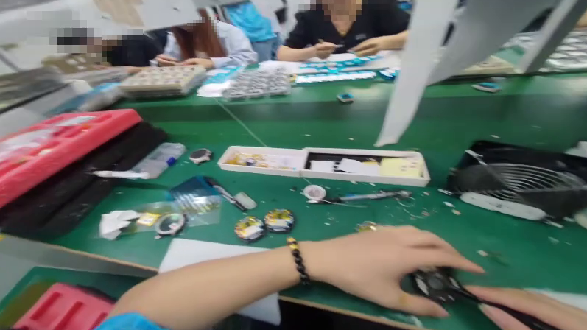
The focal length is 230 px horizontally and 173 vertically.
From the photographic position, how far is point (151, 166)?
50.7cm

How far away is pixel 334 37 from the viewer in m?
0.927

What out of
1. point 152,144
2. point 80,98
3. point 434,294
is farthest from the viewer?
point 80,98

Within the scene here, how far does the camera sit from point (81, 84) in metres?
0.807

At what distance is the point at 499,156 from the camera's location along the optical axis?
31.7cm

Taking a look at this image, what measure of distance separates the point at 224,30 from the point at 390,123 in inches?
45.17

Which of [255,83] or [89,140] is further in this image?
[255,83]

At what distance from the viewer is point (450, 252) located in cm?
29.4

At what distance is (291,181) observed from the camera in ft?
1.461

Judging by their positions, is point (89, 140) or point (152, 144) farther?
point (152, 144)

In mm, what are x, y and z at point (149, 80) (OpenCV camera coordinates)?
(-597, -460, 831)

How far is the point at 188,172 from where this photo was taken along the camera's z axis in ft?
1.627

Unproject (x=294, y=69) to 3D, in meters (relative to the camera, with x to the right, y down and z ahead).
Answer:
(0.006, -0.494, 0.839)

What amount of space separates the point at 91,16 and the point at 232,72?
681 mm

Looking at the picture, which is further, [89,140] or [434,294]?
[89,140]

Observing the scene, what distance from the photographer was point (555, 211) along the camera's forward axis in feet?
1.103

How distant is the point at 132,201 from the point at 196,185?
130 mm

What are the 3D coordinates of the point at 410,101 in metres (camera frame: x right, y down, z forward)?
(0.130, -0.095, 0.263)

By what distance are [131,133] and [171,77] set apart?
1.632 feet

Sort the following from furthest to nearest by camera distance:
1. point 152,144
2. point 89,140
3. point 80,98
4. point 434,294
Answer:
point 80,98 → point 152,144 → point 89,140 → point 434,294

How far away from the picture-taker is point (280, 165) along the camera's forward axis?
18.80 inches

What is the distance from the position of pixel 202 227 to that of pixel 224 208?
52 millimetres

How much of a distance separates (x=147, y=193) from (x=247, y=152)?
0.761ft
